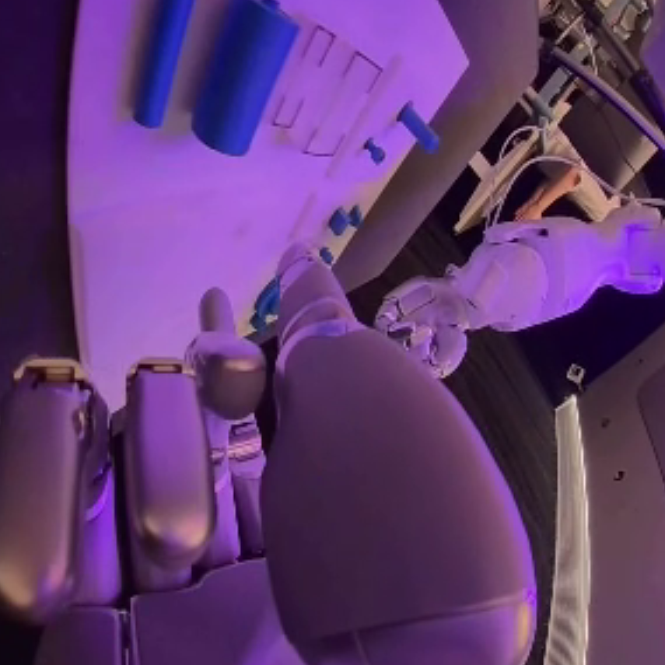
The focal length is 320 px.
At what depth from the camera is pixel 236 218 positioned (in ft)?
0.766

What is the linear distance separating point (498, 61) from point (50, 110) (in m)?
0.525

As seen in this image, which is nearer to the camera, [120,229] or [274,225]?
[120,229]

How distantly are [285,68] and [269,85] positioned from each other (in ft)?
0.123

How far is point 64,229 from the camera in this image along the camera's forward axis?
119 millimetres

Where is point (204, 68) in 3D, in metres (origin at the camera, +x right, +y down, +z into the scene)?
(-0.058, -0.104, 0.124)

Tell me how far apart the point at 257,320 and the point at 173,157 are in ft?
0.837

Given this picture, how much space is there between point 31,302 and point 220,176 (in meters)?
0.132

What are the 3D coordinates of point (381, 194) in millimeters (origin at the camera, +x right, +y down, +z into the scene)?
(74, -162, 447)

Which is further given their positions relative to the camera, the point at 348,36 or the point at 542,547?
the point at 542,547

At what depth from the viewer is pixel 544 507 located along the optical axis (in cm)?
174.2

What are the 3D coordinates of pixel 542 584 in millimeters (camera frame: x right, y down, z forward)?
(1258, 1103, 1361)

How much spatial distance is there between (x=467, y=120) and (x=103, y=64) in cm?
54.2

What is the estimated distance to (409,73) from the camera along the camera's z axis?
0.252 metres

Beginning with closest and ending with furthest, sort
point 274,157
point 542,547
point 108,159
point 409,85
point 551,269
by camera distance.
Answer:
point 108,159, point 274,157, point 409,85, point 551,269, point 542,547

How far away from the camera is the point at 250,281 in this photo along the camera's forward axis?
13.01 inches

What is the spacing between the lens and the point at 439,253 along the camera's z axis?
2.212 m

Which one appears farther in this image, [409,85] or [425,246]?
[425,246]

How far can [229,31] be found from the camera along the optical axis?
0.109m

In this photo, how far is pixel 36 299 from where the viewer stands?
4.96 inches

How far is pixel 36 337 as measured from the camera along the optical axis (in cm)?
13.9

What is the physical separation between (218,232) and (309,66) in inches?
4.70

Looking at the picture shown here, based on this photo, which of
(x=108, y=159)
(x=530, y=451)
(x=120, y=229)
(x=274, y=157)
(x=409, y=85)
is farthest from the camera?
(x=530, y=451)
